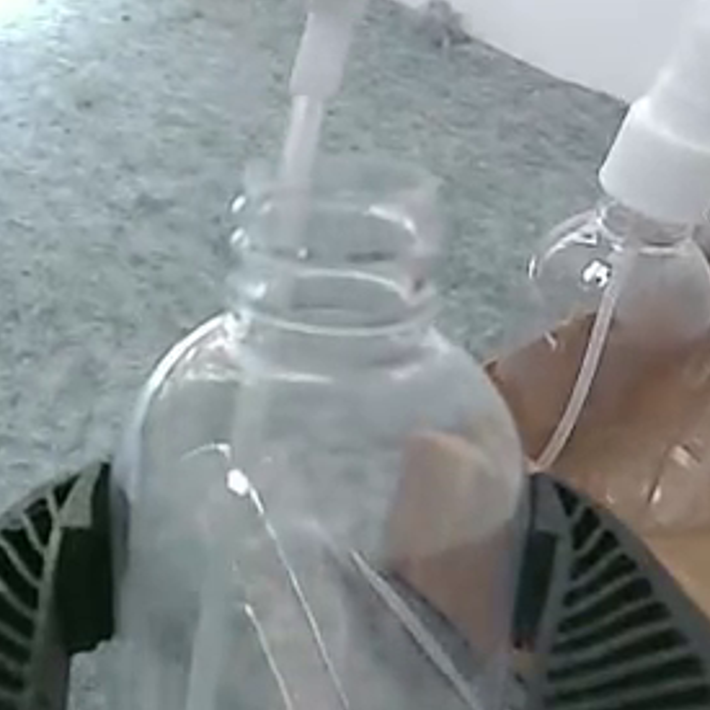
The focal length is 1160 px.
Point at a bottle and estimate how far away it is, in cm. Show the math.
Location: (321, 499)
Endpoints: (116, 513), (521, 531)
Size in pixels = sqrt((521 - 116)**2 + (531 - 513)**2) = 405 px
Real size ~ 4.2 cm
Depth = focal length * real size / size in pixels = 1160 * 4.2 / 405 = 12.0 cm
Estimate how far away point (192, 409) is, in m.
0.12
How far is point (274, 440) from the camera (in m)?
0.12
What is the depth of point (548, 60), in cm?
60.5
